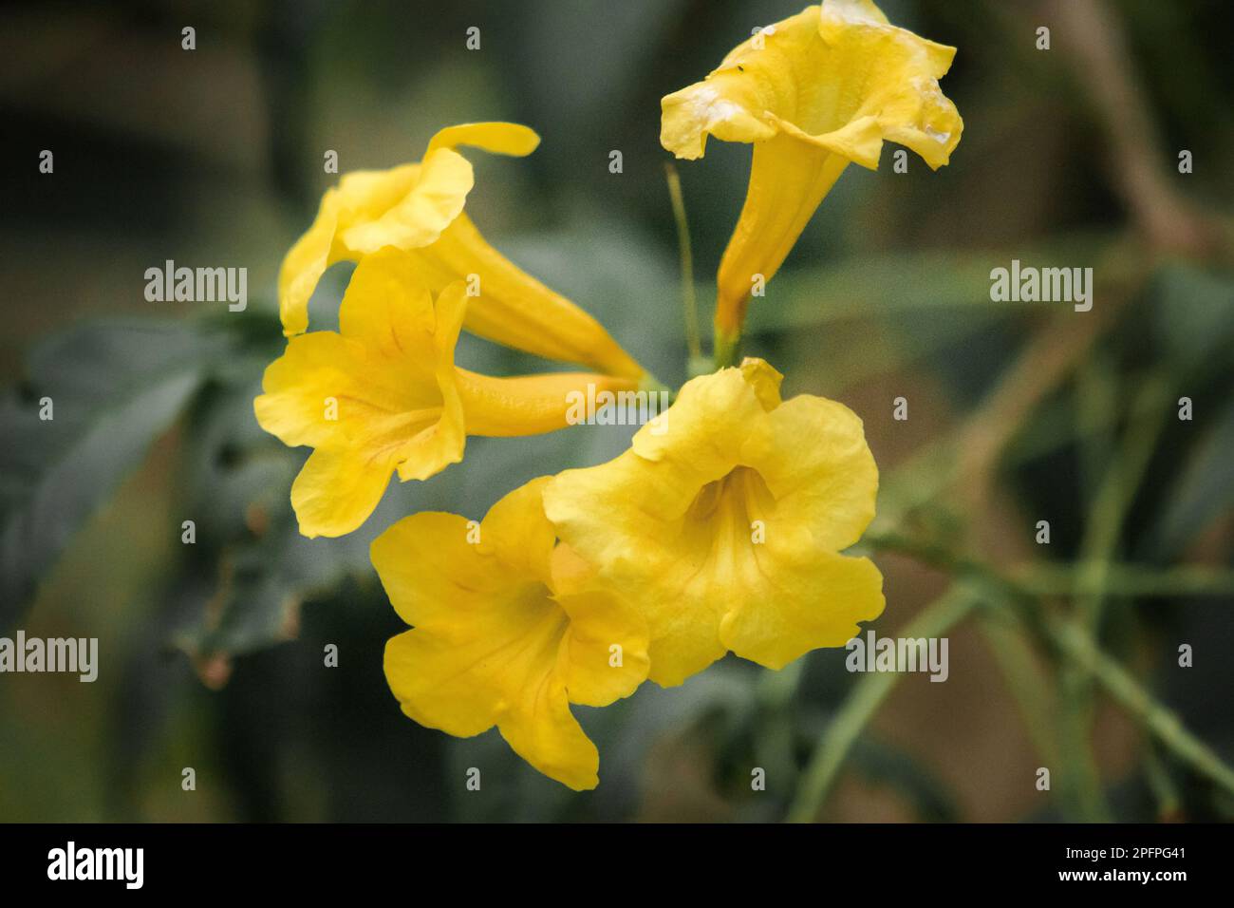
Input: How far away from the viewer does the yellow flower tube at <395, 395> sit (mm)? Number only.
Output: 213
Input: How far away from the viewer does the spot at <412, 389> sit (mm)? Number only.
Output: 213
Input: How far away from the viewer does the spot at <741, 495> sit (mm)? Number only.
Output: 211
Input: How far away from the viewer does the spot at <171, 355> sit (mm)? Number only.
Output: 277
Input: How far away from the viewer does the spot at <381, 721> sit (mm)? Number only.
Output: 315
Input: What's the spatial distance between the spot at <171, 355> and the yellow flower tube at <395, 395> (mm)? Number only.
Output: 79
